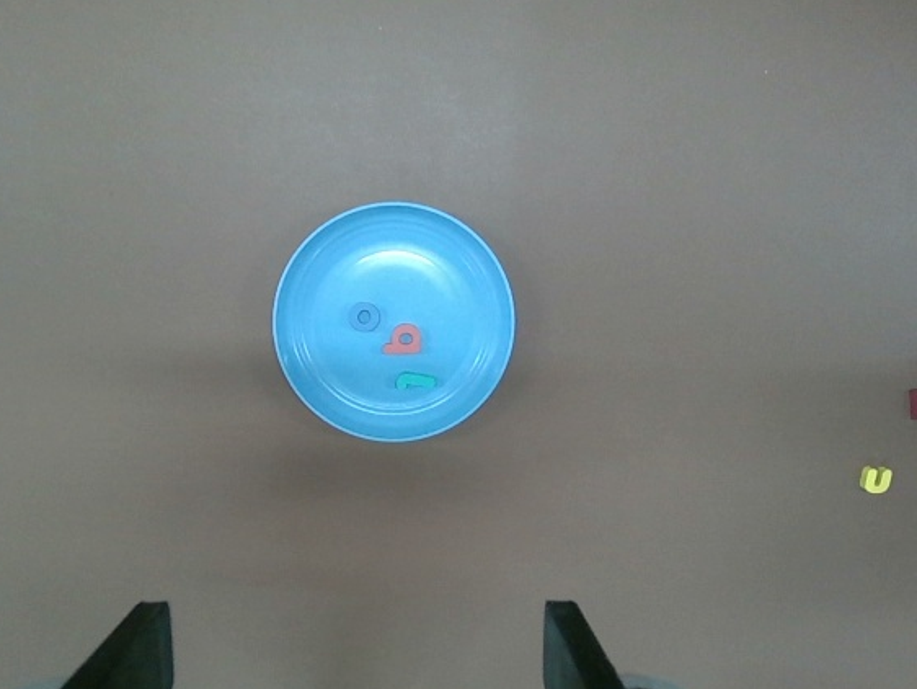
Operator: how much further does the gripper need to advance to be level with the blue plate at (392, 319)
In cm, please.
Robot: 38.0cm
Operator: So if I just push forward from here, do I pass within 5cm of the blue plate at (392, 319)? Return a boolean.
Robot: false
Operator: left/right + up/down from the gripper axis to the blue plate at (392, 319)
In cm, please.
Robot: 0.3cm right / 7.7cm up
